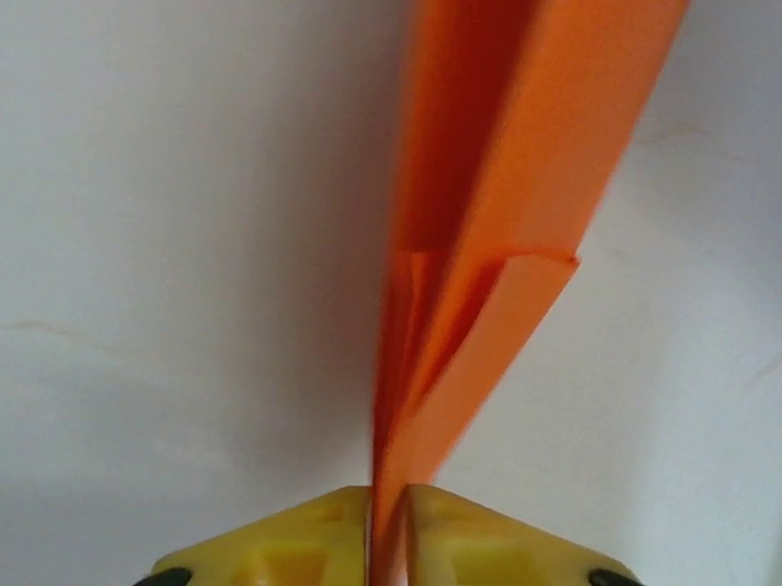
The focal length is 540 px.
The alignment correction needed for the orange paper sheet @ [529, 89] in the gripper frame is 3 centimeters to the right and 7 centimeters up.
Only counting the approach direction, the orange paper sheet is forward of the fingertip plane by 6 centimeters.
